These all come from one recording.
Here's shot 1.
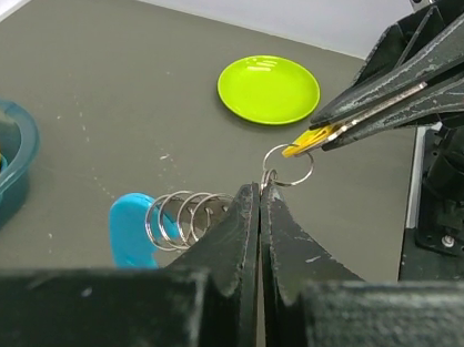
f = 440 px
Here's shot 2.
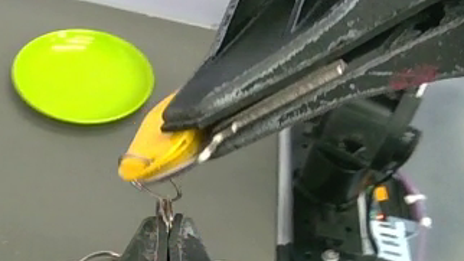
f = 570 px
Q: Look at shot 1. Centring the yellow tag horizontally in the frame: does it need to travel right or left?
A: left
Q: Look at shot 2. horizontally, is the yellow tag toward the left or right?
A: left
